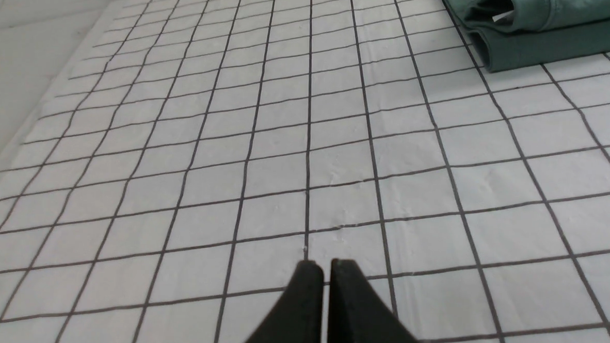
1. Depth of the surface at (240, 60) from the viewer? Report lengths in m. Return JSON.
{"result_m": 0.488}
2. Report the depth value at the surface at (74, 259). Report lengths in m. Return JSON.
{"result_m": 0.315}
3. I want to know how far the surface at (15, 25) is from the camera. Report lengths in m. Return JSON.
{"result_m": 0.713}
4. what depth is the surface at (412, 7) at
Report lengths in m. Return JSON.
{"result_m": 0.503}
5. What's the as-the-crow-flies distance from the surface at (15, 25) to the surface at (74, 259)? Report lengths in m. Return JSON.
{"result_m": 0.560}
6. Can you estimate how far the surface at (209, 208) is from the surface at (417, 243)? Report lengths in m. Return JSON.
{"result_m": 0.145}
7. Tell me the distance from the viewpoint to the surface at (417, 243). Report lengths in m. Return JSON.
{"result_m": 0.269}
